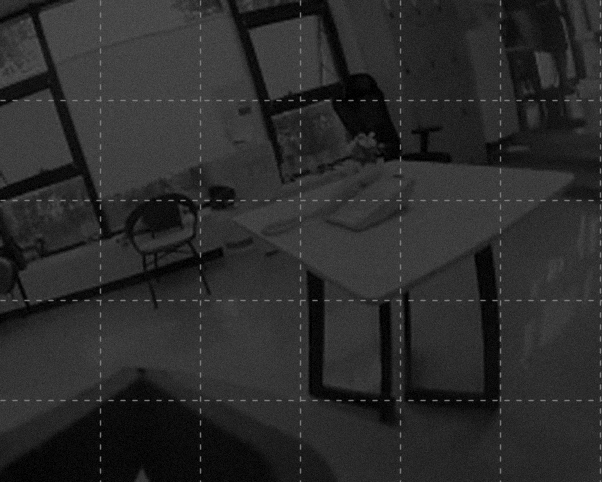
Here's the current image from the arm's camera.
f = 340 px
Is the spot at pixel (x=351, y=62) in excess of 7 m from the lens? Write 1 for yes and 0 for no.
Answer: 0
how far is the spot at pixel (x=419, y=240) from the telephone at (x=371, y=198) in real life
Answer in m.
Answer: 0.20 m
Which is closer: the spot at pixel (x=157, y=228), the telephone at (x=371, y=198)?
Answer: the telephone at (x=371, y=198)
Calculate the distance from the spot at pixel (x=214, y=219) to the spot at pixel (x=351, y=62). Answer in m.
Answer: 1.99 m
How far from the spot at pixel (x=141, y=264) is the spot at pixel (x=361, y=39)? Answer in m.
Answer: 2.70 m
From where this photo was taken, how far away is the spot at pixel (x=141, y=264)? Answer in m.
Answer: 2.55 m
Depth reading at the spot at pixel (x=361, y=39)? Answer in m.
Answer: 2.88 m
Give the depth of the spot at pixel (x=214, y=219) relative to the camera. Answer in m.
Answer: 2.43 m
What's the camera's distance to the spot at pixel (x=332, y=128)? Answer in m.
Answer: 3.41 m
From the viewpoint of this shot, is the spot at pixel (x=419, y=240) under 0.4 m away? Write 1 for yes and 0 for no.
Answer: 0
